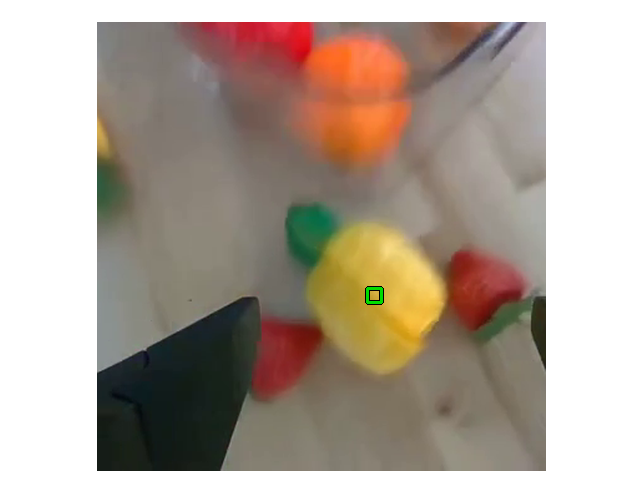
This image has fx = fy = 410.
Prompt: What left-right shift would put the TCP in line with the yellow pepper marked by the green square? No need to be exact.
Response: Left by 9 mm

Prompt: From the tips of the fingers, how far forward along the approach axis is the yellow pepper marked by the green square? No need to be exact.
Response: 29 mm

